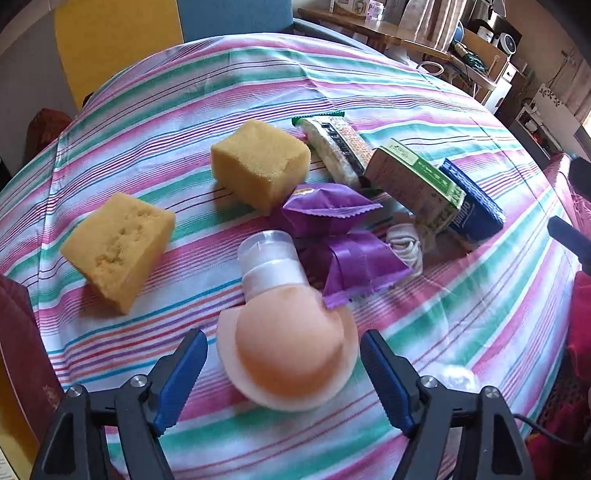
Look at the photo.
How far apart, point to point, are pixel (163, 207) and pixel (441, 227) in cm? Tell me briefly. -> About 21.1 cm.
depth from camera for pixel (153, 287)
In cm, please. Tell me briefly. -> Somewhere near 14.0 cm.
how far between pixel (435, 297) and pixel (418, 181)
In cm, please. Tell me briefly. -> Looks like 8.8 cm.
Camera distance of pixel (418, 181) in cm? Tell me briefly. -> 14.8 cm from the camera.
Find the distance between pixel (153, 287) and pixel (317, 428). In cm, please. Tell me briefly. -> 13.8 cm or so.
